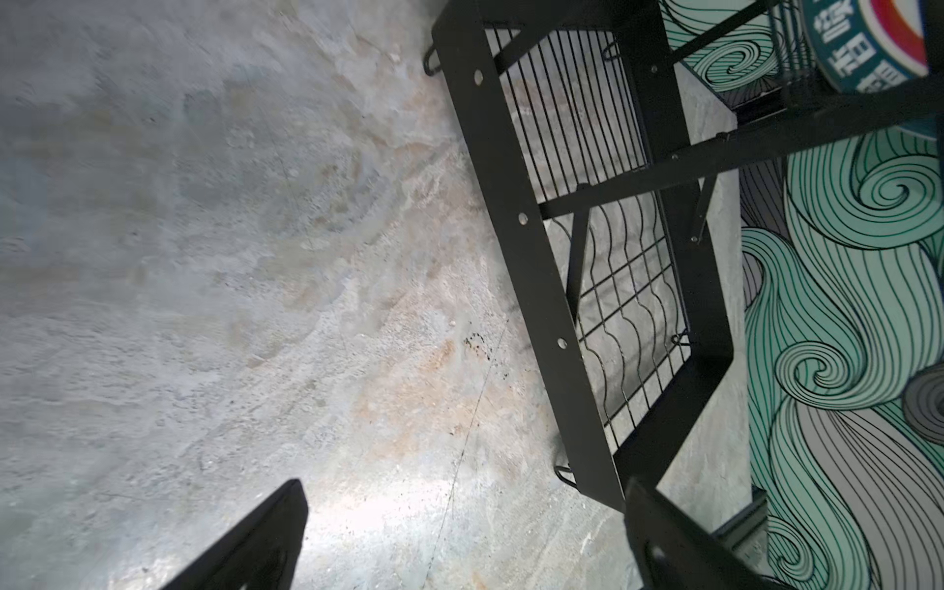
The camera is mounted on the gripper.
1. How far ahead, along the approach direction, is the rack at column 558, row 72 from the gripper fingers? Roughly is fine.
About 358 mm.
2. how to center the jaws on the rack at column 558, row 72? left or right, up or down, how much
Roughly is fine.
100 mm right, 133 mm up.
